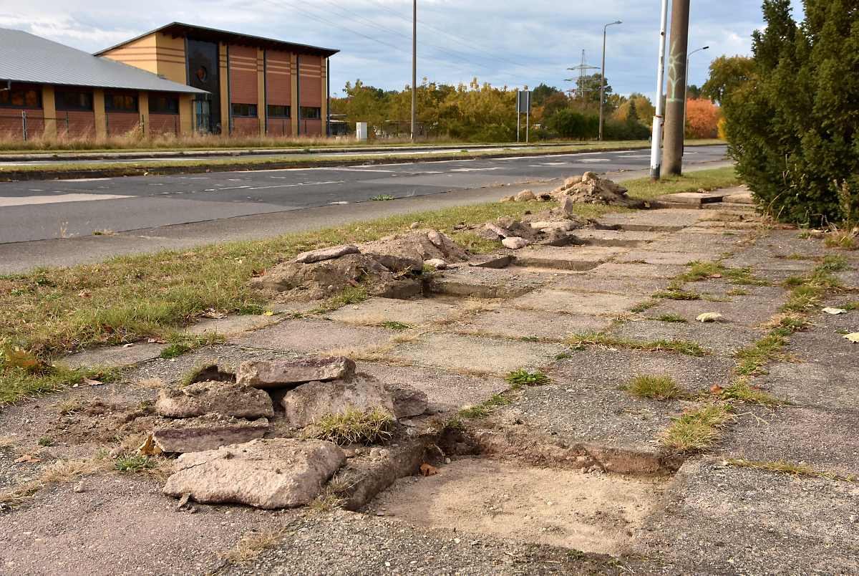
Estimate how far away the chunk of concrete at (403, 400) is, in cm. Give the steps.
Edge pixels: (384, 385), (426, 408)
Physical size ≈ 22.0 cm
Size in the image = √((426 - 384)² + (408 - 385)²) = 48 px
Focal length ≈ 770 px
Distance = focal length × physical size / size in the image = 770 × 22.0 / 48 = 352.9 cm
